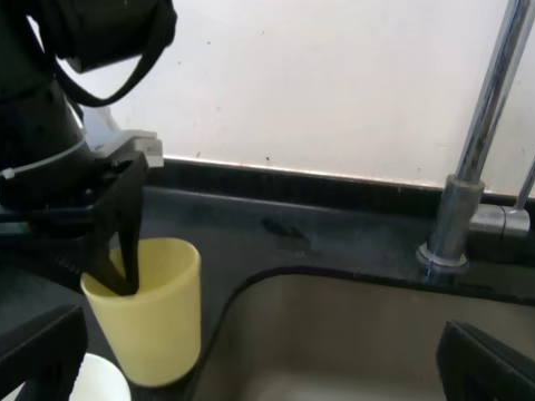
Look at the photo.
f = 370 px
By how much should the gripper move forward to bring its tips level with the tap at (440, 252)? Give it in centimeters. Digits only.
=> 25.4
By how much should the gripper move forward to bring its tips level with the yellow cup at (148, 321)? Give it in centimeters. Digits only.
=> 8.7
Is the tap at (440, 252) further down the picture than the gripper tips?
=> no
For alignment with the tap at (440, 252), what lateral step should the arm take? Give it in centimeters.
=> right: 18.9
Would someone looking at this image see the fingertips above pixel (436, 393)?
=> yes
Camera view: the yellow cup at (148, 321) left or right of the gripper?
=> left
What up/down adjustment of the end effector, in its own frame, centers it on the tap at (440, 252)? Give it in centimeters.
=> down: 16.0
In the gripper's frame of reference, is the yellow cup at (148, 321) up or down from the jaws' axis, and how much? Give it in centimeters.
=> down: 9.5
